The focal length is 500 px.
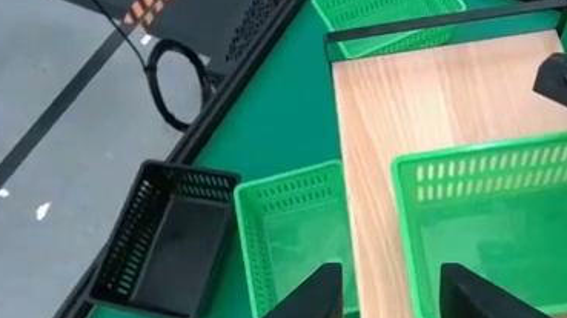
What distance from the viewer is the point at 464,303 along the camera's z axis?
0.08 meters

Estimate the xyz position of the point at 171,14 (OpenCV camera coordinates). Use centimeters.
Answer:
(-39.8, -52.1, 192.4)

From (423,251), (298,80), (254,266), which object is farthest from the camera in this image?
(298,80)

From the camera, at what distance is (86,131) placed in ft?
5.79

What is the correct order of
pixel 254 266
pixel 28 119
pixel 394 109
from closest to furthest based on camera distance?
pixel 394 109, pixel 254 266, pixel 28 119

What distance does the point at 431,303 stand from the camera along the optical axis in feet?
0.97

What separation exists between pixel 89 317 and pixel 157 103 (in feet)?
3.34

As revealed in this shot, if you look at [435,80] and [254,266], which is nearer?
[435,80]

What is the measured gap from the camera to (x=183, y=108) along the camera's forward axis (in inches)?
66.24

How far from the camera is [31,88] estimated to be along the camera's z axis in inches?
75.65

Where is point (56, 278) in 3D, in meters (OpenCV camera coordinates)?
(-0.656, 0.353, 1.521)

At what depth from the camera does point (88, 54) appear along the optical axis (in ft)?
6.37

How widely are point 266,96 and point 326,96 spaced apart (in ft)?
0.25

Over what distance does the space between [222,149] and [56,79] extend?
152.1 cm

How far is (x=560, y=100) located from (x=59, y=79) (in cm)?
193.9

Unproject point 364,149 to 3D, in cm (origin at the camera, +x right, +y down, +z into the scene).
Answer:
(6.5, -0.7, 39.1)

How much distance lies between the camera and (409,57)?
1.408 feet

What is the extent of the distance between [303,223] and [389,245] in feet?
0.62

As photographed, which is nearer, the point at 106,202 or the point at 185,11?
the point at 106,202

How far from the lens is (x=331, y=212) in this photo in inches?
20.71

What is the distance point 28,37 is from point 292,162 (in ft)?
5.98

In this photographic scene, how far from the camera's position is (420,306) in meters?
0.27

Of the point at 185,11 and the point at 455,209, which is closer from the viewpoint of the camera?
the point at 455,209
